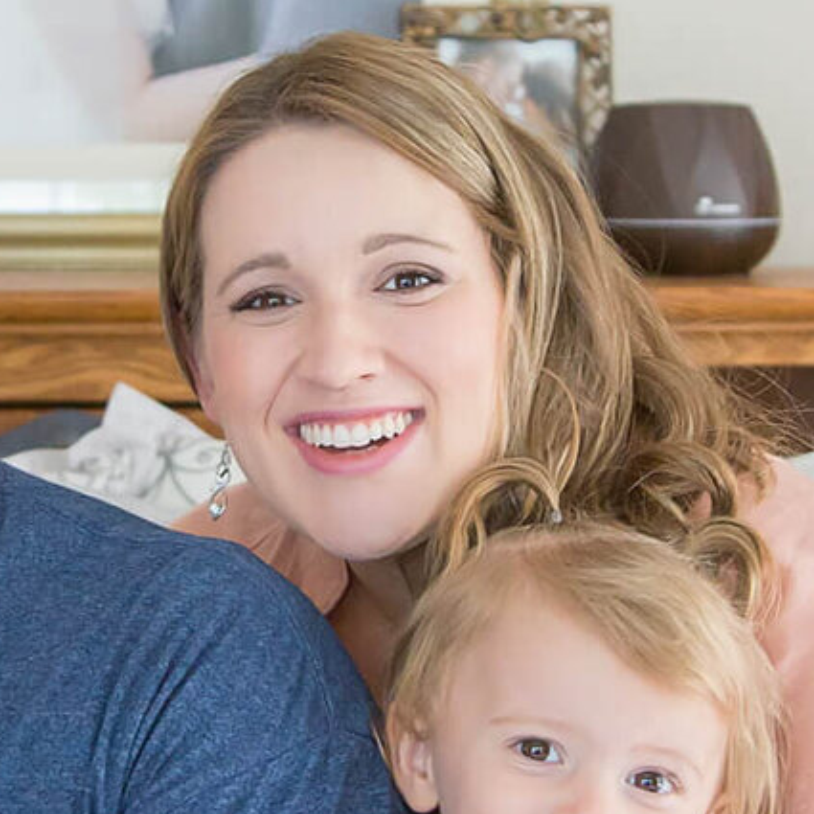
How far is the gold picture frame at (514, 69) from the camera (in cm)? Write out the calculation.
Opposite edges: (402, 35), (612, 35)
Physical span ≈ 21.8 cm
Apparent span = 612 - 402 = 210 px
Focal length ≈ 2600 px
Distance from the camera = focal length * physical span / apparent span = 2600 * 21.8 / 210 = 269.9 cm
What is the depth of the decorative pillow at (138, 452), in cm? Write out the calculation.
Opposite edges: (8, 456), (239, 481)
Physical span ≈ 21.0 cm
Apparent span = sqrt((239 - 8)^2 + (481 - 456)^2) = 232 px
Distance from the camera = focal length * physical span / apparent span = 2600 * 21.0 / 232 = 235.3 cm
